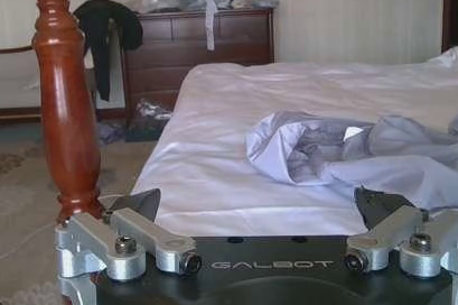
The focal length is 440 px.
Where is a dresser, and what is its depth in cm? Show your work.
Pixel: (157, 67)
Edges: (122, 67), (274, 58)
Span in the image = √((274 − 122)² + (67 − 58)²) = 152 px
Real span ≈ 116.6 cm
Distance from the camera = focal length × real span / span in the image = 440 × 116.6 / 152 = 337.5 cm
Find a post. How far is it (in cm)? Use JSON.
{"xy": [67, 119], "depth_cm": 78.4}
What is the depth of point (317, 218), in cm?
49.4
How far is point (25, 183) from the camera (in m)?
2.414
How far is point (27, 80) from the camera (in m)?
3.441
